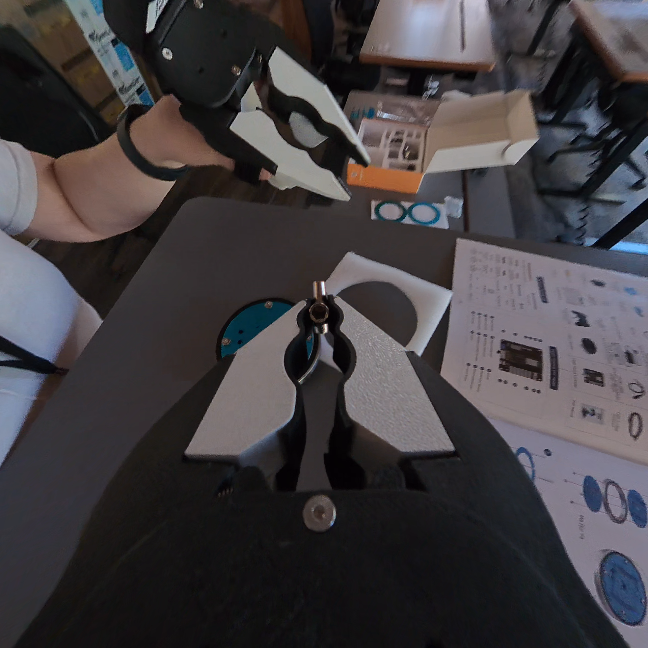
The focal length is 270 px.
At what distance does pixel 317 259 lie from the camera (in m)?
0.316

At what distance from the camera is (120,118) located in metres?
0.261

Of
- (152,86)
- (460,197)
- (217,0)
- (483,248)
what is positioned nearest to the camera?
(217,0)

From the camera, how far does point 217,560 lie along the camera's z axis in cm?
4.4

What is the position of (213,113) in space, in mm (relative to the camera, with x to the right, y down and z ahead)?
(-77, -147, 190)

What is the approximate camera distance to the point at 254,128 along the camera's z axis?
198 millimetres

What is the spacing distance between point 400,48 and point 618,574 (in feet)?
7.623

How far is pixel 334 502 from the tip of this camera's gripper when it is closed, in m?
0.112

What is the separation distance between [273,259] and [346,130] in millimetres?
150

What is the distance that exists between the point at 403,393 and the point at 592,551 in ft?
0.775

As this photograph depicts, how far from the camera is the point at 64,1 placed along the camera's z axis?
192.7cm

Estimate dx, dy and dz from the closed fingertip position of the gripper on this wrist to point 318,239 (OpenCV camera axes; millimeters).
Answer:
(-5, -90, 179)

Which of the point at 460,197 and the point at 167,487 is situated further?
the point at 460,197

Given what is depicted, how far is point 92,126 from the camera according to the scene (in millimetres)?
1505

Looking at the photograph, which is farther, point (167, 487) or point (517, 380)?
point (517, 380)

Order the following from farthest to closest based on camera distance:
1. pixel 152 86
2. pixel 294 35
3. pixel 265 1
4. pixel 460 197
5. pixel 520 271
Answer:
pixel 265 1
pixel 152 86
pixel 294 35
pixel 460 197
pixel 520 271

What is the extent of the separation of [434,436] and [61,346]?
373 millimetres

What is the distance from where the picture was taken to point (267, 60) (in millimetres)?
196

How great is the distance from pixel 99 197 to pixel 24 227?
9.5 centimetres

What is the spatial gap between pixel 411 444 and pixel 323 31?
292.1cm

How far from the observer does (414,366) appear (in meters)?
0.090

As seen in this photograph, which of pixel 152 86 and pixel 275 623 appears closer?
pixel 275 623

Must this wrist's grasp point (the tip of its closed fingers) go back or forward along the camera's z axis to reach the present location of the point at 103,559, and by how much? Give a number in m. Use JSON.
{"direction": "back", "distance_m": 0.105}

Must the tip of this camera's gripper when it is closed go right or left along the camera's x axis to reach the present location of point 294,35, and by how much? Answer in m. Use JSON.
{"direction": "left", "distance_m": 0.263}

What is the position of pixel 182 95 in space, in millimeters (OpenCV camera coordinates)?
(-94, -152, 180)

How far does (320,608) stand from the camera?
1.56 inches

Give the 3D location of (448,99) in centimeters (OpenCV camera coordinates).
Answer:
(60.8, -109.7, 132.8)
